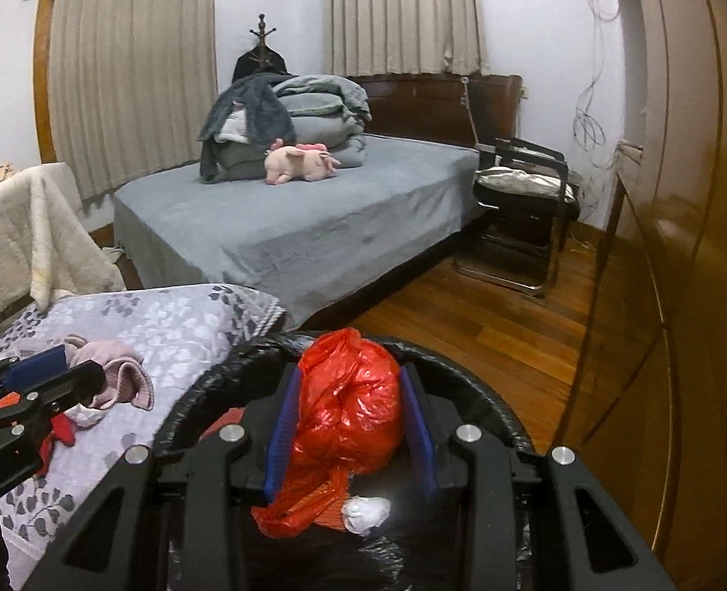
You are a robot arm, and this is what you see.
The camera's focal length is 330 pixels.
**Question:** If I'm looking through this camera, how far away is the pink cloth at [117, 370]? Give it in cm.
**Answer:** 13.5 cm

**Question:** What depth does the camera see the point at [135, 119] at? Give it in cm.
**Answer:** 175.6 cm

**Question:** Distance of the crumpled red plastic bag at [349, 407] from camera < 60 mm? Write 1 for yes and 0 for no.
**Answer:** 0

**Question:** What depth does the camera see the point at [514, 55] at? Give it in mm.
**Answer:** 1554 mm

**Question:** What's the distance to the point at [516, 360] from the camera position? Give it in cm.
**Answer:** 103.1 cm

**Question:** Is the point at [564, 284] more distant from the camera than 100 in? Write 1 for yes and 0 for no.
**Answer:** 0

